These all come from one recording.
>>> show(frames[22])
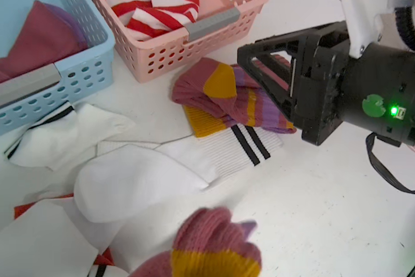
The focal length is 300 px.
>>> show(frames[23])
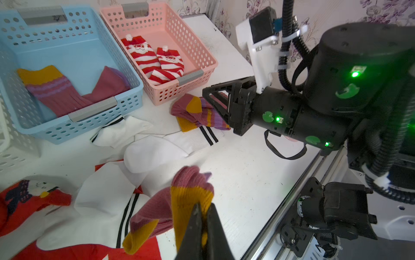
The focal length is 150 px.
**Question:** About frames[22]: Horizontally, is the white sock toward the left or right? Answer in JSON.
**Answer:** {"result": "left"}

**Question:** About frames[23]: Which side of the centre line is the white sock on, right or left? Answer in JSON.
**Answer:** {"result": "left"}

